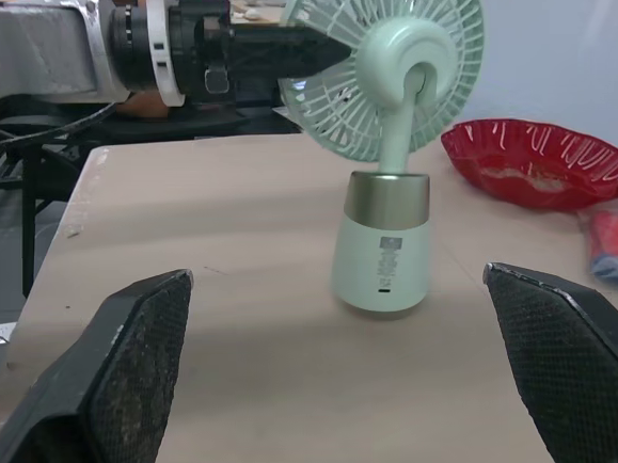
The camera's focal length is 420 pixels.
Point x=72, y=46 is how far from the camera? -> ~24.0 cm
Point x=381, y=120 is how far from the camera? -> ~30.2 cm
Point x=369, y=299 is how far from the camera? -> ~31.6 cm
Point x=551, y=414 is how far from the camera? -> ~7.4 cm
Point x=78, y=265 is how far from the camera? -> ~39.0 cm
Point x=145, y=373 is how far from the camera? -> ~7.1 cm
